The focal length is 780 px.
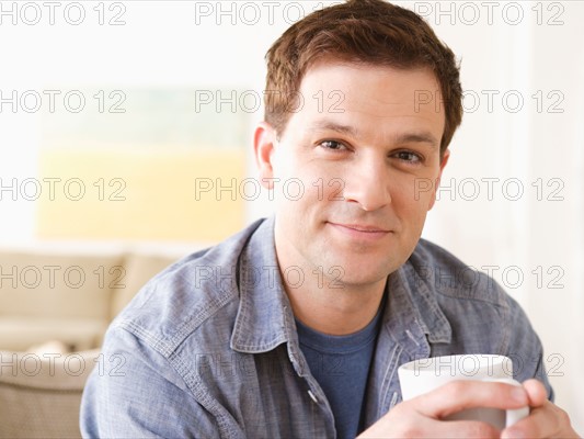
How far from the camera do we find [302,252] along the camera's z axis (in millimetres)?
1281

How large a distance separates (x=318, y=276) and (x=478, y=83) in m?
4.71

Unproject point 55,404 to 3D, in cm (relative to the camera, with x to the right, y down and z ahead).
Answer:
(-34, 26, 112)

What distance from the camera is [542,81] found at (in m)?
3.87

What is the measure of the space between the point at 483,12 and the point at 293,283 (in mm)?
4799

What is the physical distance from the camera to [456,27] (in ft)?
18.9

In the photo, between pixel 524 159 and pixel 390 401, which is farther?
pixel 524 159

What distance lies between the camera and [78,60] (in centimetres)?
606

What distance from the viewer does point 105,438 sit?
3.71 ft

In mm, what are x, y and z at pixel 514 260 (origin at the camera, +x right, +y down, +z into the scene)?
(1278, 236, 4483)

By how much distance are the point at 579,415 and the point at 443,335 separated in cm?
233

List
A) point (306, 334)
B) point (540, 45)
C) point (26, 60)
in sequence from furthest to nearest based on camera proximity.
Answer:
point (26, 60), point (540, 45), point (306, 334)

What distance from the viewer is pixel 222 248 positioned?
1.40 m

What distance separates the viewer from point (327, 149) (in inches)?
48.3

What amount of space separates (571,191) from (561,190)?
75 mm

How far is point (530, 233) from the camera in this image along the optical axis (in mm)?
3920

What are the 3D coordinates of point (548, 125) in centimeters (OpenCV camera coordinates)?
(126, -46, 383)

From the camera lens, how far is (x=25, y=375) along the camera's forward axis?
110 cm

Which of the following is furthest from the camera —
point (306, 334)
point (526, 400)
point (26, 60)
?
point (26, 60)

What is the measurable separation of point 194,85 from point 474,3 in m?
2.16

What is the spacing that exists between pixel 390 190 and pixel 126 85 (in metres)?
5.15

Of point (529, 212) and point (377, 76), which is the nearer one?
point (377, 76)

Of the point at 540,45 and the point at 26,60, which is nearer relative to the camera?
the point at 540,45
